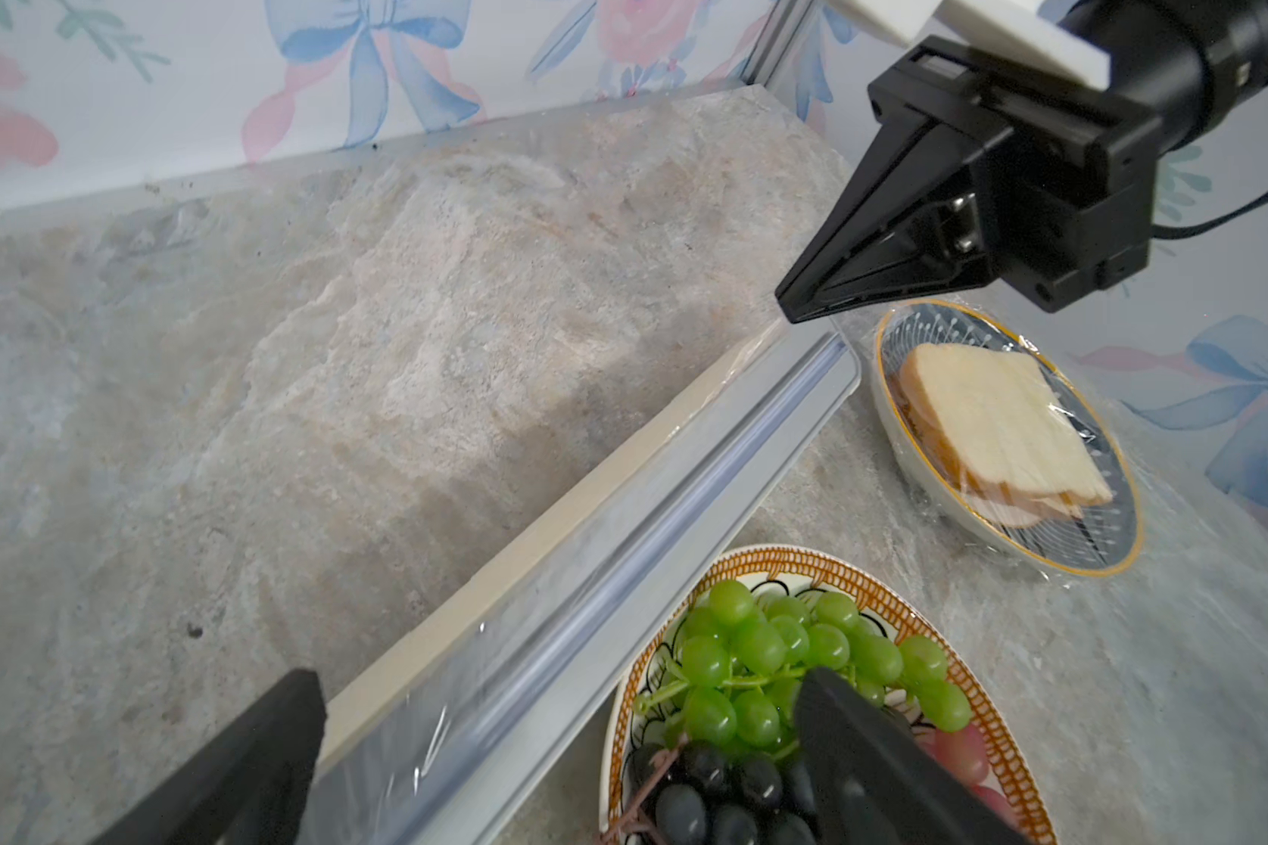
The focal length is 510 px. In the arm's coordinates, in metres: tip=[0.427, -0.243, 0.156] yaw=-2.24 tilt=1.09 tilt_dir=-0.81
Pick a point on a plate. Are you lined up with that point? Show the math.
Plate: pixel (1096, 544)
Spot straight below the gripper: (477, 734)
Offset right in the picture ≈ 0.382 m
Offset up in the picture ≈ 0.098 m
Picture right, in the arm's axes = (cos(yaw), sin(yaw)) = (cos(-2.24), sin(-2.24)) = (-0.620, -0.784)
Picture up, in the arm's axes = (-sin(yaw), cos(yaw)) = (0.784, -0.620)
Move = offset right × picture right + offset up × picture up = 0.382 × (-0.620, -0.784) + 0.098 × (0.784, -0.620) = (-0.160, -0.360) m
New position = tip + move = (0.427, -0.243) + (-0.160, -0.360) = (0.267, -0.603) m
Distance to move = √((-0.160)² + (-0.360)²) = 0.394 m
Lined up (within 0.02 m)? 0.394 ≥ 0.02, so no
